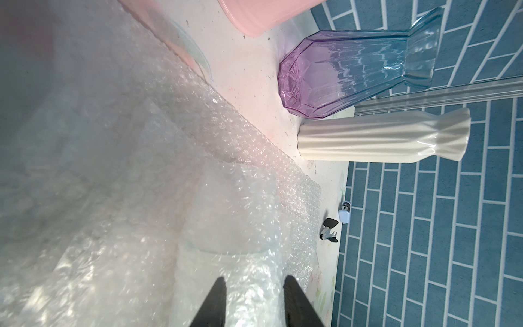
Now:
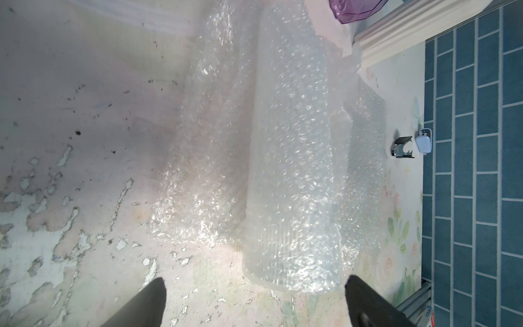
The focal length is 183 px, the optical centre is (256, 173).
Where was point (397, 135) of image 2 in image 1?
[326, 215]
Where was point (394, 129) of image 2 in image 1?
[324, 210]
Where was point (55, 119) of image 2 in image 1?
out of view
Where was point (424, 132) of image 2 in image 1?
[345, 205]
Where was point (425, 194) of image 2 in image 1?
[339, 255]
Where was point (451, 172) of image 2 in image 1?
[359, 237]
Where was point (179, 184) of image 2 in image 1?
out of view
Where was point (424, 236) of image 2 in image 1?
[334, 291]
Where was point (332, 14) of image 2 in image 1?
[280, 100]
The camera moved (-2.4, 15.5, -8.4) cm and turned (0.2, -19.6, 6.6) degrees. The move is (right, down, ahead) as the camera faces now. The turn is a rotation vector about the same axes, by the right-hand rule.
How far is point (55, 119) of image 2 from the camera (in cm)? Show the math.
In image 1: out of view, so can't triangulate
Depth by eye ~ 13.5 cm
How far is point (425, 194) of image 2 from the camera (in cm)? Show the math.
In image 1: (339, 255)
Lens distortion: small, but non-square pixels can throw off triangulation
Depth by eye ~ 59.1 cm
